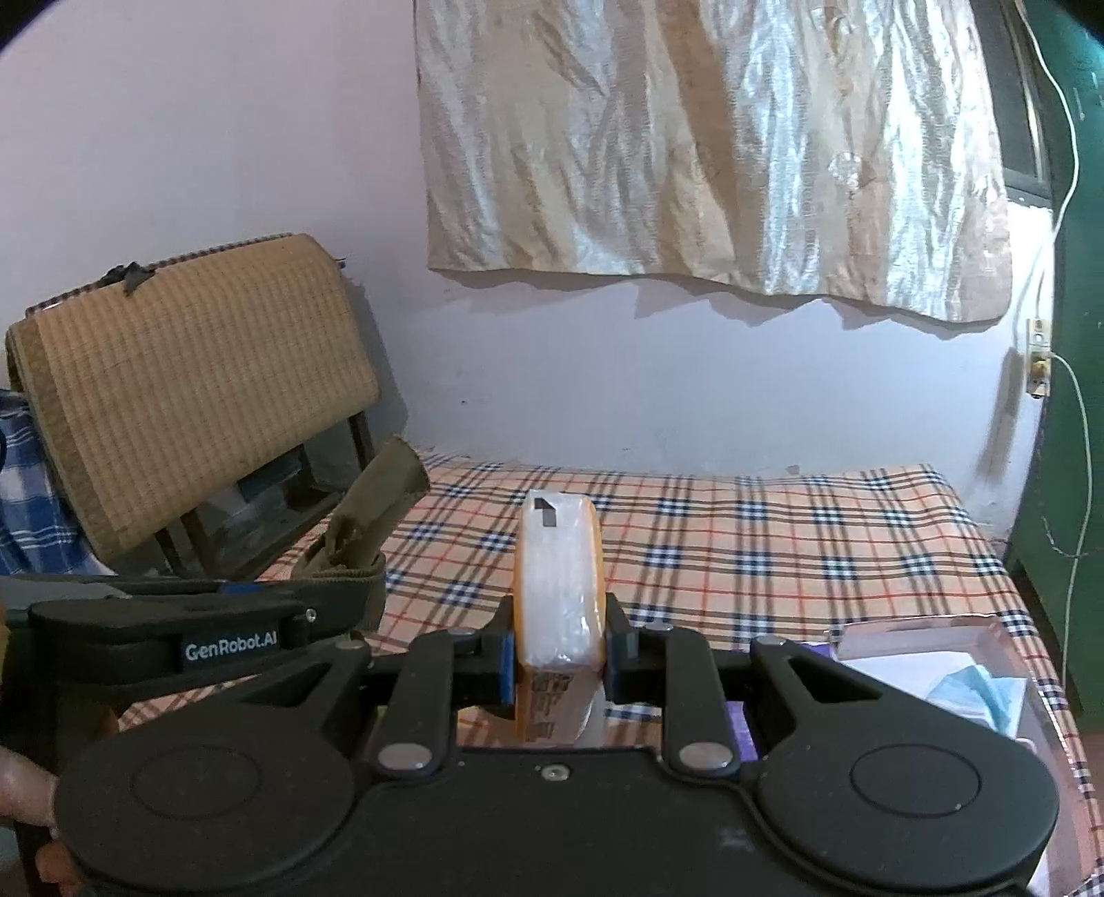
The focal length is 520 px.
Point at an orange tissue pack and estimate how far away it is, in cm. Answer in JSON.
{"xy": [561, 587], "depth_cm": 11.6}
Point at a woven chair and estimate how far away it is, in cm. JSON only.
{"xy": [194, 394], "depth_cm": 76.1}
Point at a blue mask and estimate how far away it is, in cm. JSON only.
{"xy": [967, 680], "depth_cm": 28.3}
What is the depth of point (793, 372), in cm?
96.7
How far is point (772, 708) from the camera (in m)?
0.071
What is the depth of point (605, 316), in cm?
105.2
